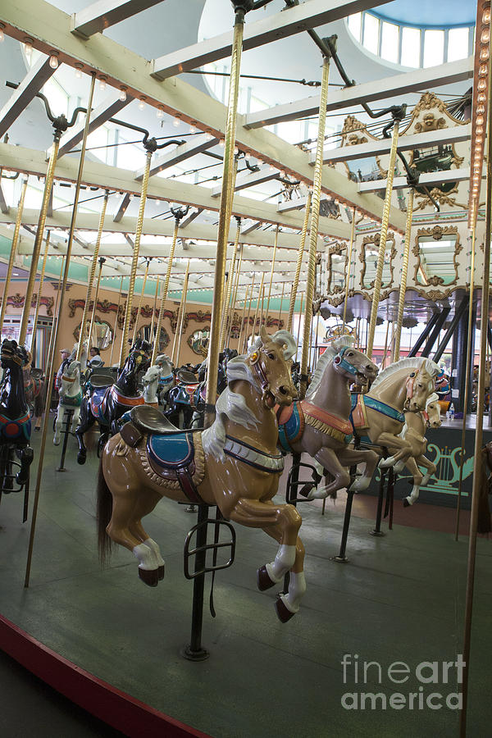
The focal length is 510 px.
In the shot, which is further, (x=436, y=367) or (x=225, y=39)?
(x=436, y=367)

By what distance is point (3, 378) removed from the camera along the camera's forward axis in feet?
12.3

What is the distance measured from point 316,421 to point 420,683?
171cm

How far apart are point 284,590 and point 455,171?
525 centimetres

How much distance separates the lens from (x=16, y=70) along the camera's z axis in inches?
360

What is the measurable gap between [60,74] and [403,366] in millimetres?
10263

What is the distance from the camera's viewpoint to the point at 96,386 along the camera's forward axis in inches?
219

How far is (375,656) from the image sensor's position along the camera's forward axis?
2.48 metres

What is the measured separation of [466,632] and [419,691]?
1039 mm

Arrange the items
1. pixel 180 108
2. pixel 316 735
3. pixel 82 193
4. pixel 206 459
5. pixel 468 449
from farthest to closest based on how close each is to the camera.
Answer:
pixel 82 193
pixel 468 449
pixel 180 108
pixel 206 459
pixel 316 735

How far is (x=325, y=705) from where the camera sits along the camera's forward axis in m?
2.04

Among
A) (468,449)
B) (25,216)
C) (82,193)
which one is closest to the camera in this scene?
(468,449)

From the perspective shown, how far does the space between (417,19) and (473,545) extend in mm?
19796

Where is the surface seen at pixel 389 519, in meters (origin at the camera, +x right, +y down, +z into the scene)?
(1.55, 1.63, 5.49)

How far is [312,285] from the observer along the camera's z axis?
367 centimetres

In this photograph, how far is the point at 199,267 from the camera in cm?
1269

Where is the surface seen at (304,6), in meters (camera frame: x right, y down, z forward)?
(0.40, -2.48, 3.46)

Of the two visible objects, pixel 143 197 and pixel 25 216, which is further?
pixel 25 216

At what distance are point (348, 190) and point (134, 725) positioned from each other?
19.9 ft

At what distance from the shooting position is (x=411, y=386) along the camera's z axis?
4516mm

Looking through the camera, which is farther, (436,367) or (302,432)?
(436,367)

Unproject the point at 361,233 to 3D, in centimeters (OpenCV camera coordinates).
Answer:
(199, -235, 877)

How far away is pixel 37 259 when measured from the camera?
4043 millimetres
